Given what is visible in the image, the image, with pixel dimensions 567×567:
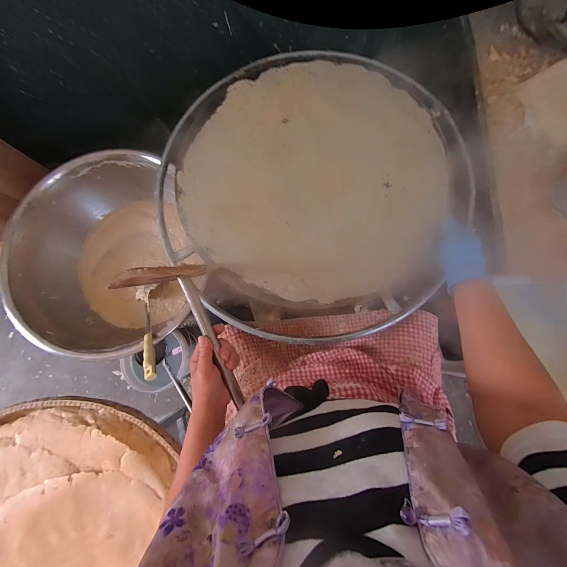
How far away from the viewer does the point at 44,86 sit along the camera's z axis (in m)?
0.846

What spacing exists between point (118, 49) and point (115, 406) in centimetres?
104.4

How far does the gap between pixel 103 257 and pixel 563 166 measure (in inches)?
49.88

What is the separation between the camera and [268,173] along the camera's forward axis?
1.737 ft

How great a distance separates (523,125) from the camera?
1.775ft

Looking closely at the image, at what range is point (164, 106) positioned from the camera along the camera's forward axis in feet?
3.024

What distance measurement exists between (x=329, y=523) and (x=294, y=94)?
0.719 metres

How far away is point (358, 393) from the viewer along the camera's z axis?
40.2 centimetres

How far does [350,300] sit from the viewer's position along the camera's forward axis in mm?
481

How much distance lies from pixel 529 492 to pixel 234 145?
646 millimetres

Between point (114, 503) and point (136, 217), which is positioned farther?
point (136, 217)

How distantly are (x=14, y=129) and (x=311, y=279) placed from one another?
1391mm

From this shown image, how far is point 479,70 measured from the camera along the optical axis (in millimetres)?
580

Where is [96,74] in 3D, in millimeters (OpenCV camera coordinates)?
(-621, -692, 820)

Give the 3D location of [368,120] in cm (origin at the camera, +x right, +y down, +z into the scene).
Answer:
(18.7, -36.1, 54.7)

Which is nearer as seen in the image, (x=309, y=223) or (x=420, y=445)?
(x=420, y=445)

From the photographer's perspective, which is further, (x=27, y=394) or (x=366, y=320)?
(x=27, y=394)

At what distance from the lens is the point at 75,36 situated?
28.42 inches

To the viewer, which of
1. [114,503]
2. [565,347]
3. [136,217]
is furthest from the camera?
[136,217]

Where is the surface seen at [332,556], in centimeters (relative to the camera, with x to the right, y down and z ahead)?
(3.3, 18.6, 16.8)

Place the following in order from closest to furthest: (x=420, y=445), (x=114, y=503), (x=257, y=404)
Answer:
(x=420, y=445) → (x=257, y=404) → (x=114, y=503)

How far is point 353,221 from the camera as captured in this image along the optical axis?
51.0 cm

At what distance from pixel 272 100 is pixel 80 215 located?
727 mm
